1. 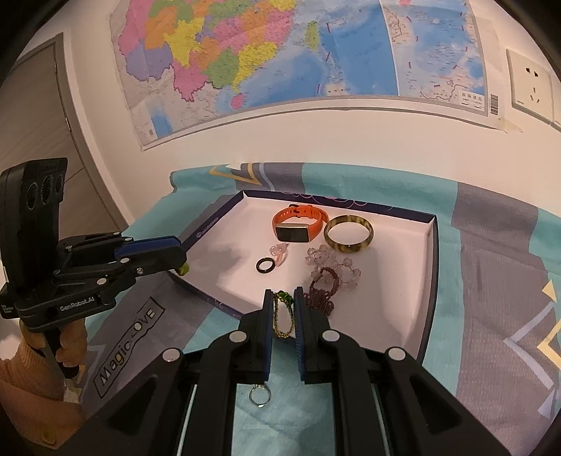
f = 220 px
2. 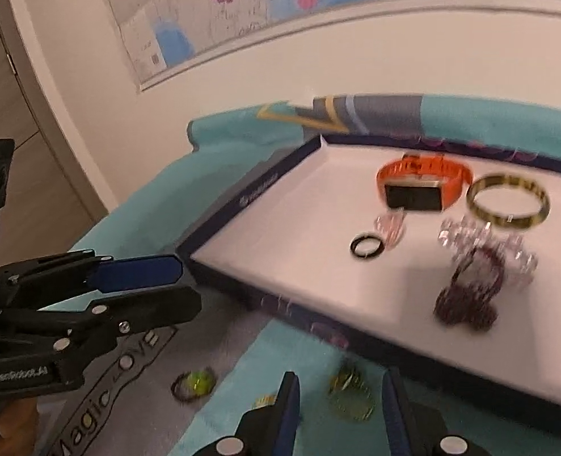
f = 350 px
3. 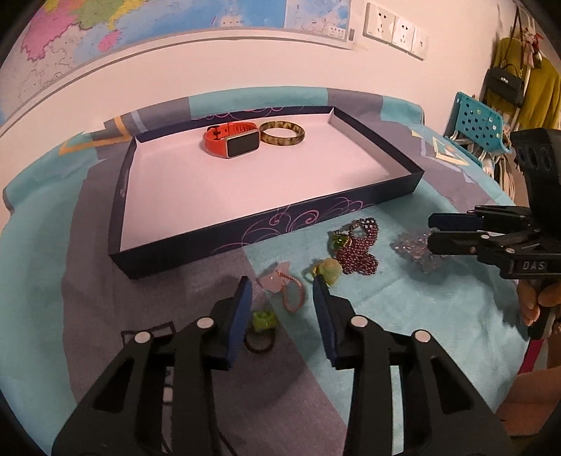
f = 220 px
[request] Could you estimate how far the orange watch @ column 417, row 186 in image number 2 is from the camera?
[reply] approx. 22.4 centimetres
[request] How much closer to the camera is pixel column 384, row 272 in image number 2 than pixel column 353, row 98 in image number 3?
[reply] 18.2 centimetres
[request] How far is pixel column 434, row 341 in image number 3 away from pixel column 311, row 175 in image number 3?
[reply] approx. 18.8 centimetres
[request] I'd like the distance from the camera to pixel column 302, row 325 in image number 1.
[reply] approx. 8.7 centimetres
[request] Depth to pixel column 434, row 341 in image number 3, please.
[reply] approx. 5.7 centimetres
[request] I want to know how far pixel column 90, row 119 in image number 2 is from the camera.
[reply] approx. 106.1 centimetres
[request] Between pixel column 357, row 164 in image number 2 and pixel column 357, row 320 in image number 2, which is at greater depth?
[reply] pixel column 357, row 164 in image number 2
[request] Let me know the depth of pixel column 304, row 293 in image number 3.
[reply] approx. 13.5 centimetres
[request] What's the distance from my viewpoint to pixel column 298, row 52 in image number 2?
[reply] approx. 40.3 centimetres
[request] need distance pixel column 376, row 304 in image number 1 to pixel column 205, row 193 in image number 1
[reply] approx. 44.1 centimetres
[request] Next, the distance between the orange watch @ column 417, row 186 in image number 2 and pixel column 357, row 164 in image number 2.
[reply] approx. 10.6 centimetres
